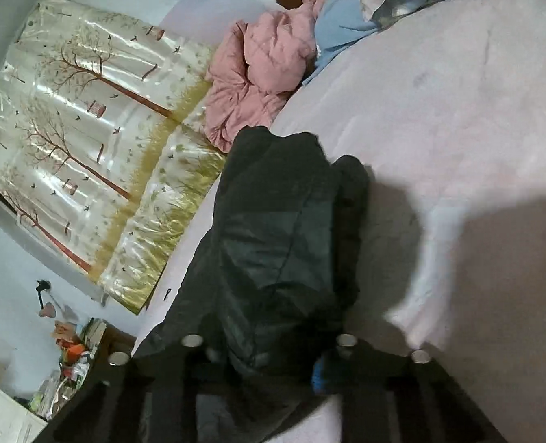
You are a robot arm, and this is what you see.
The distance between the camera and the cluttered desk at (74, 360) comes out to one hundred sixteen centimetres.
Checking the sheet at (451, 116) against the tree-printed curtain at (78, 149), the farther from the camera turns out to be the tree-printed curtain.
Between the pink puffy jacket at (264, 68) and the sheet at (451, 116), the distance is sixty-nine centimetres.
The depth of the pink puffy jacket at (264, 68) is sixty-six centimetres.
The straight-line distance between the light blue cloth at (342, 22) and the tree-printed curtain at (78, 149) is one hundred forty-five centimetres.
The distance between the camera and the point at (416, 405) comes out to five centimetres.
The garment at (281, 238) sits ten centimetres from the camera.
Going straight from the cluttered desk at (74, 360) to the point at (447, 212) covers two hundred ten centimetres.
